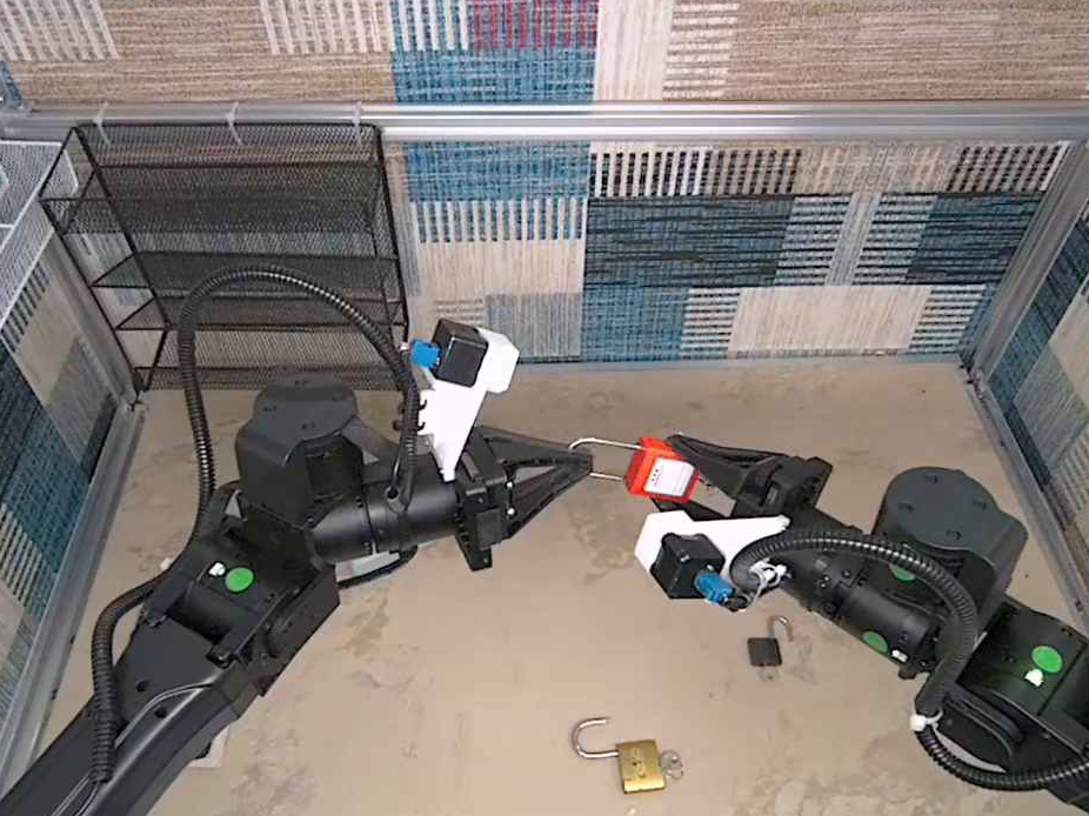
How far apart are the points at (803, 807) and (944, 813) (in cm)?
13.4
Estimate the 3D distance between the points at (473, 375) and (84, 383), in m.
0.833
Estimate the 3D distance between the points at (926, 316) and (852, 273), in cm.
14.5
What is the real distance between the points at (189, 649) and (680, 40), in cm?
78.6
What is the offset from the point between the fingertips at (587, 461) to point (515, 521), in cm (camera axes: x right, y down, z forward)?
-4.9, 4.0, -2.2
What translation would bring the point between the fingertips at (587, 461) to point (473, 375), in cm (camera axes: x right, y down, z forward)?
-7.4, -5.3, -7.3
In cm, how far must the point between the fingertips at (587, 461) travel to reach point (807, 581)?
16.4
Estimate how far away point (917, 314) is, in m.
1.239
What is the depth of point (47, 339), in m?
1.083
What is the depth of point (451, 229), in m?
1.111
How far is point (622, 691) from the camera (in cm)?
93.2
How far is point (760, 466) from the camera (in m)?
0.570
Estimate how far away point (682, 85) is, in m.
0.975
